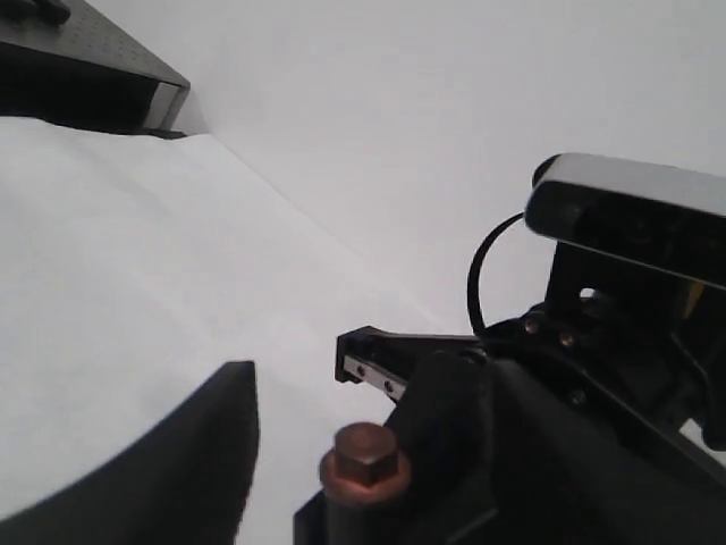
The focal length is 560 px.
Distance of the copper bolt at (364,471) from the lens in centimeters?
The depth is 11.8 centimetres.
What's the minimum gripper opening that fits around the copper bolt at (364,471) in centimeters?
I'd put it at 2.0 centimetres.
